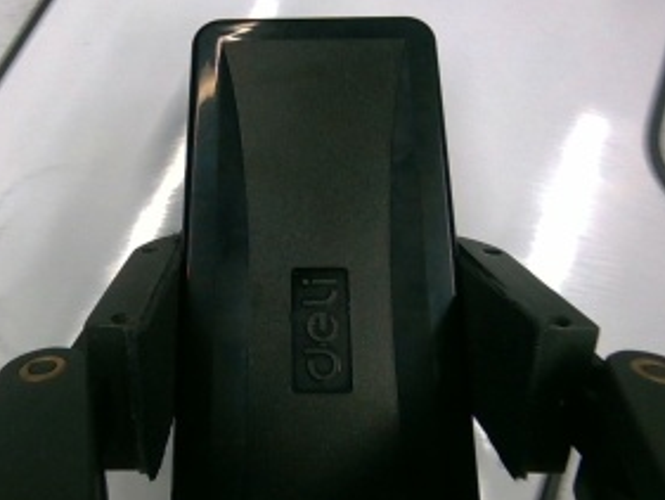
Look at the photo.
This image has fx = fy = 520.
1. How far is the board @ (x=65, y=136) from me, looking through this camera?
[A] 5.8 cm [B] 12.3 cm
[B] 12.3 cm
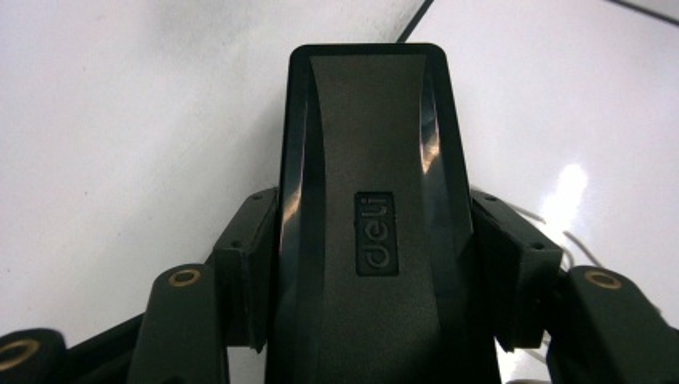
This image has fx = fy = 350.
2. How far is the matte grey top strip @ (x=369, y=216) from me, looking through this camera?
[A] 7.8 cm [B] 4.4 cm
[A] 7.8 cm
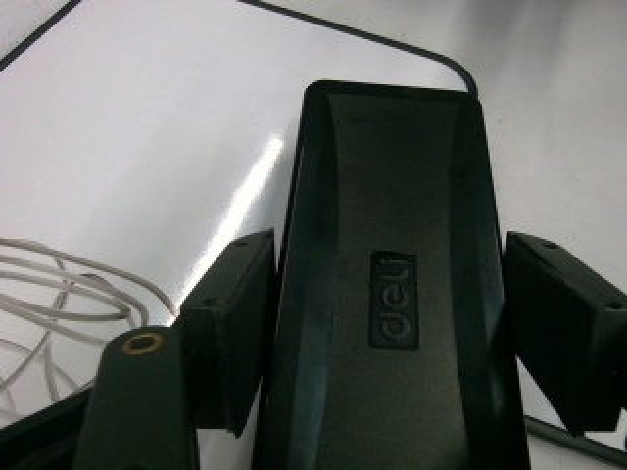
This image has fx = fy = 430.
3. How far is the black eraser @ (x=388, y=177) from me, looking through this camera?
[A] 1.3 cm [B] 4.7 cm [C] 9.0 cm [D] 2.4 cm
[C] 9.0 cm
